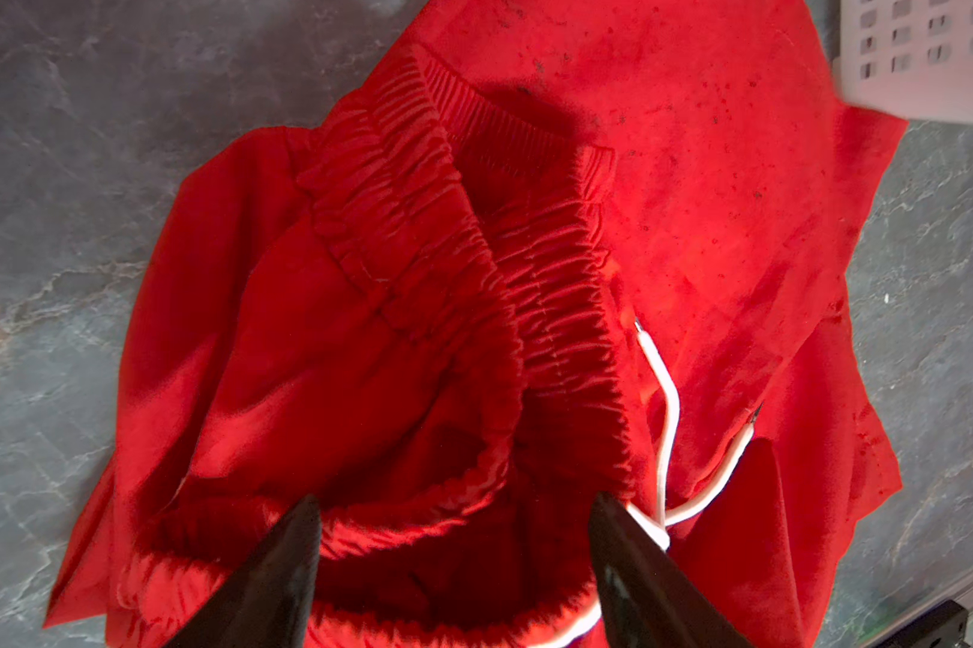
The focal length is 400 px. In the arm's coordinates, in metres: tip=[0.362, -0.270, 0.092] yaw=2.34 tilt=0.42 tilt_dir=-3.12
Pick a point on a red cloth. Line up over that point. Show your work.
Red cloth: pixel (408, 267)
Spot straight below the gripper: (422, 450)
Offset right in the image ≈ -0.005 m
Offset up in the image ≈ 0.052 m
Image right, in the arm's axes = (cos(yaw), sin(yaw)) = (cos(2.34), sin(2.34)) = (-0.696, 0.718)
Image up, in the arm's axes = (-sin(yaw), cos(yaw)) = (-0.718, -0.696)
Move = offset right × image right + offset up × image up = -0.005 × (-0.696, 0.718) + 0.052 × (-0.718, -0.696) = (-0.034, -0.040) m
Goal = tip + move = (0.362, -0.270) + (-0.034, -0.040) = (0.328, -0.310) m
Distance to move = √((-0.034)² + (-0.040)²) = 0.052 m
Already lined up (within 0.02 m)? 0.052 ≥ 0.02, so no
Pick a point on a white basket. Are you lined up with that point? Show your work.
White basket: pixel (908, 59)
Spot straight below the gripper: (422, 450)
Offset right in the image ≈ 0.231 m
Offset up in the image ≈ 0.131 m
Image right, in the arm's axes = (cos(yaw), sin(yaw)) = (cos(2.34), sin(2.34)) = (-0.696, 0.718)
Image up, in the arm's axes = (-sin(yaw), cos(yaw)) = (-0.718, -0.696)
Move = offset right × image right + offset up × image up = 0.231 × (-0.696, 0.718) + 0.131 × (-0.718, -0.696) = (-0.255, 0.075) m
Goal = tip + move = (0.362, -0.270) + (-0.255, 0.075) = (0.107, -0.195) m
Distance to move = √((-0.255)² + 0.075²) = 0.266 m
Lined up (within 0.02 m)? 0.266 ≥ 0.02, so no
